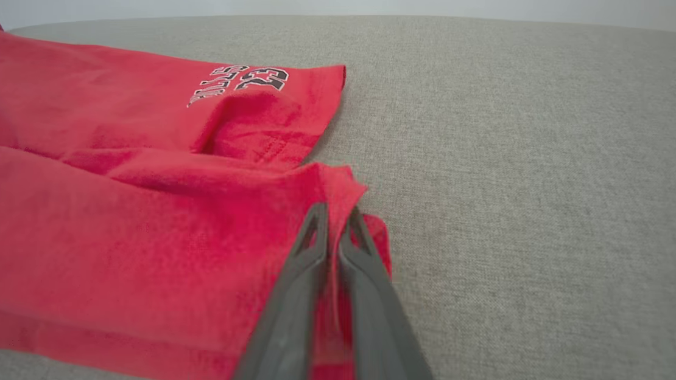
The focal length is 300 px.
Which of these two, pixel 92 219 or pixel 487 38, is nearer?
pixel 92 219

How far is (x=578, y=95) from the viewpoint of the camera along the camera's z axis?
0.191 m

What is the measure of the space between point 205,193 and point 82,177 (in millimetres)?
53

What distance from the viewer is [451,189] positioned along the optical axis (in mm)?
146

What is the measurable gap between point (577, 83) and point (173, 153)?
25.5 centimetres

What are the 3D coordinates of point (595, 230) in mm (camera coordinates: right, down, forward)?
(116, 18, 127)

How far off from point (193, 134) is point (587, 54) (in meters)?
0.297

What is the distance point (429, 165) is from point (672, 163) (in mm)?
132

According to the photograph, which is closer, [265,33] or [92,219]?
[92,219]

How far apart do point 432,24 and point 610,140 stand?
0.635 feet

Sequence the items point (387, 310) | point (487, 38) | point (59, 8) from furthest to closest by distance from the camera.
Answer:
1. point (59, 8)
2. point (487, 38)
3. point (387, 310)

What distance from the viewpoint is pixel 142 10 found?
55.1 cm

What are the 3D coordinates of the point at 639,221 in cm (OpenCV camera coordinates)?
(13.9, 1.4, 12.9)

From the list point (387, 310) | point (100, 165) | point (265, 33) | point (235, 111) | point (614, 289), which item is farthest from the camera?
point (265, 33)

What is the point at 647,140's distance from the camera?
0.528 feet

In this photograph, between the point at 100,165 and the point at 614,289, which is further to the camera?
the point at 100,165

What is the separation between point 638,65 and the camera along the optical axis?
22.0cm

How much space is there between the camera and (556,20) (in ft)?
1.386

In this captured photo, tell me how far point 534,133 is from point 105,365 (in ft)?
0.765

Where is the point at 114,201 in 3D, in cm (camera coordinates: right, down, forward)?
(-9.2, 0.5, 12.2)

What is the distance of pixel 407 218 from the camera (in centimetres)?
13.8

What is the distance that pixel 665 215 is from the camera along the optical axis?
13.0 cm

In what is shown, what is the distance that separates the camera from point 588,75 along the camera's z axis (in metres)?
0.208
